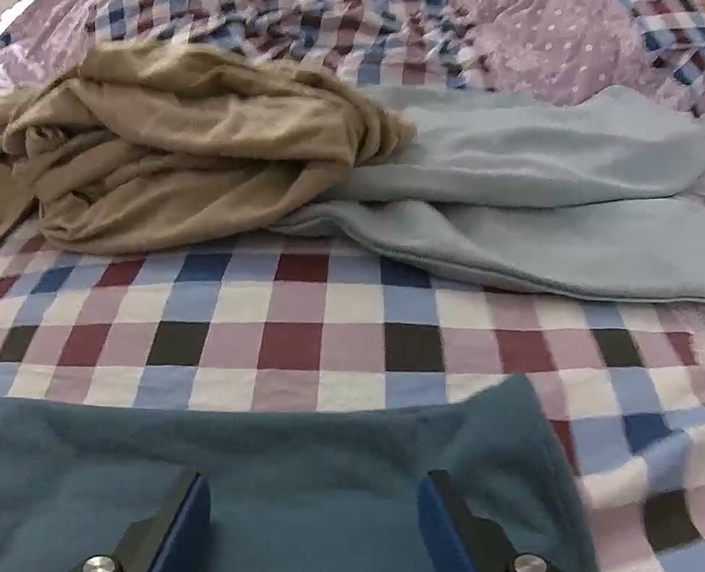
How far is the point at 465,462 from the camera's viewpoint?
0.119 meters

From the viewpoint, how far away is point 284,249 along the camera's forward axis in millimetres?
227

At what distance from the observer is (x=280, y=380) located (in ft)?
0.543

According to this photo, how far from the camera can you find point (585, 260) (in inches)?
8.64

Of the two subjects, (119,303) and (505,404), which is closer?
(505,404)

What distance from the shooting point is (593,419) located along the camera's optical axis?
151 millimetres

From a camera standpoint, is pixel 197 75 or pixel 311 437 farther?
pixel 197 75

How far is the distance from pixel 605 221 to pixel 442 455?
20.7 centimetres

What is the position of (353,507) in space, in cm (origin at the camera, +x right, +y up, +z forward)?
(0.1, -6.2, 11.4)

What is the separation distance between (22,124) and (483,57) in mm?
472

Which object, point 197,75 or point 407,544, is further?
point 197,75

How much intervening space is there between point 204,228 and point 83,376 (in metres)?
0.096

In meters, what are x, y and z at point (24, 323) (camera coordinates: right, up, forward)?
(-0.177, -0.012, 0.192)

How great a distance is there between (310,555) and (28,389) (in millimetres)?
154

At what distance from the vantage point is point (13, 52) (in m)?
0.514

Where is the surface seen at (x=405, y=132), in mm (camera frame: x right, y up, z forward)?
(37, 108, 296)

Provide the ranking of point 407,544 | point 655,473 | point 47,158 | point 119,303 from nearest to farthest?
point 407,544 → point 655,473 → point 119,303 → point 47,158

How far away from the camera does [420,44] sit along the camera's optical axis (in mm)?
474

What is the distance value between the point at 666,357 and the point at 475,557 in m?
0.165

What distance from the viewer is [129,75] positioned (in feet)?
0.804

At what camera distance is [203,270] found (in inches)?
8.38

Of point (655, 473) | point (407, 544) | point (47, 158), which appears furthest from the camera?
point (47, 158)

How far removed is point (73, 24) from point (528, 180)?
0.706m
